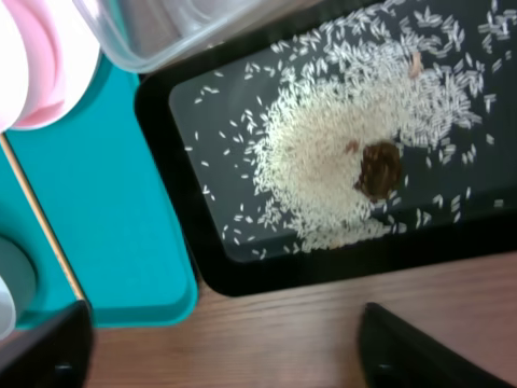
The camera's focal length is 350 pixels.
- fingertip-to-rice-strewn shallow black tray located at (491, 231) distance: 10 in
